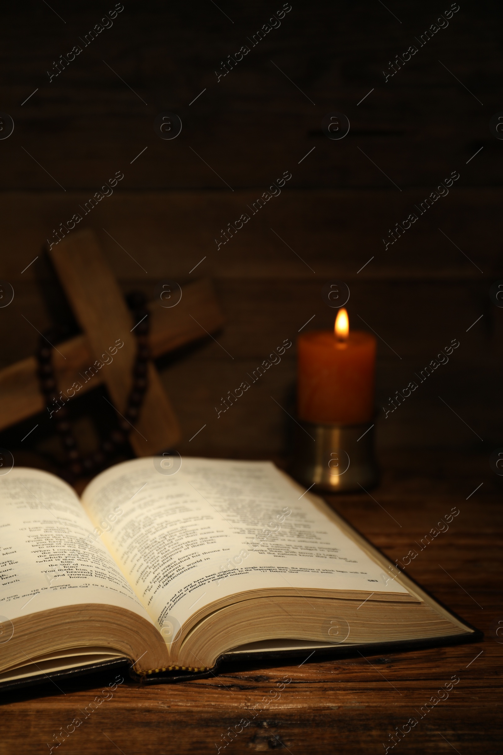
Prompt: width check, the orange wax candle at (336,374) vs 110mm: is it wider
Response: No.

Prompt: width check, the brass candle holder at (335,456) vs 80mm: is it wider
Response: No.

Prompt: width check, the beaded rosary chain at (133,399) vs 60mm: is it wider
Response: Yes.

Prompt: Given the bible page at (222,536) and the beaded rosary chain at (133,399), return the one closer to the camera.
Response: The bible page.

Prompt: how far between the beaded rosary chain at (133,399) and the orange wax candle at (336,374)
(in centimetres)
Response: 14.5cm.

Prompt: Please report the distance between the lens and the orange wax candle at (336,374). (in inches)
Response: 24.5in.

